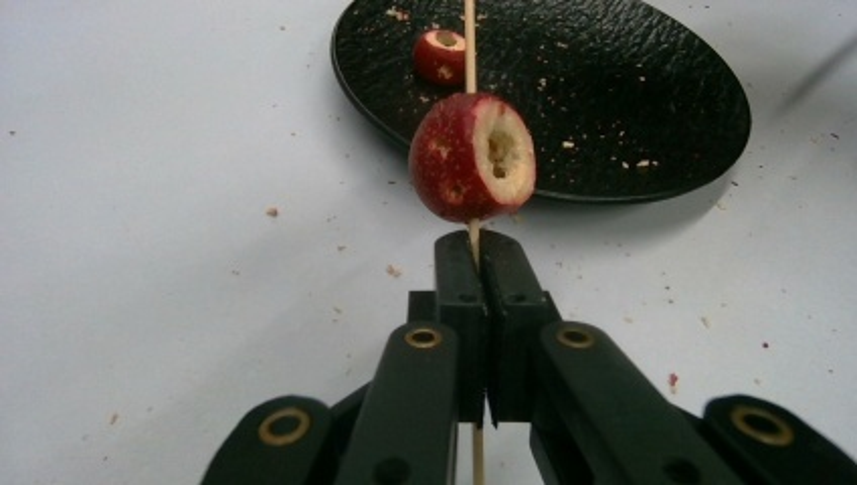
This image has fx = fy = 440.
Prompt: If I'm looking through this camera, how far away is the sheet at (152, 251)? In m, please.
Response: 0.158 m

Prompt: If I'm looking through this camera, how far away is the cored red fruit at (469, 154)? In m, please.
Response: 0.078 m

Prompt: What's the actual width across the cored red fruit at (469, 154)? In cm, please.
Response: 2.5 cm

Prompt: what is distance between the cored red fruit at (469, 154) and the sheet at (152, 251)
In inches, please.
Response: 5.3 in

